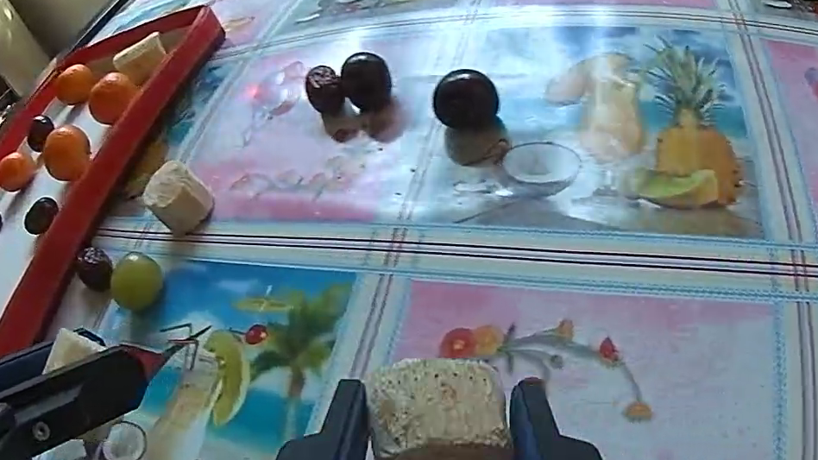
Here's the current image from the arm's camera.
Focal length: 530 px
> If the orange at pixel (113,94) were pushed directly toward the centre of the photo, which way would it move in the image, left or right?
right
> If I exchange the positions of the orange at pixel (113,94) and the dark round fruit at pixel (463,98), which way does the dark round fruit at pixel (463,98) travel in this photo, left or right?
left
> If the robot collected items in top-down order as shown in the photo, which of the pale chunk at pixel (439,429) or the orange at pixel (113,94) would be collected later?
the pale chunk
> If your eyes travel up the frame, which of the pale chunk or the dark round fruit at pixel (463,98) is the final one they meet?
the dark round fruit
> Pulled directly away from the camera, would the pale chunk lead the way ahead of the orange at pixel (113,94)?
no
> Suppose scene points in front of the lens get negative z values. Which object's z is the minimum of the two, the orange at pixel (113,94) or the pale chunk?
the orange
